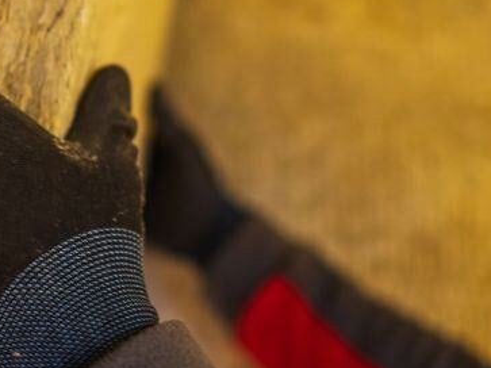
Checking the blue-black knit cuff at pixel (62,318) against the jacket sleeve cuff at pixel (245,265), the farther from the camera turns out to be the jacket sleeve cuff.
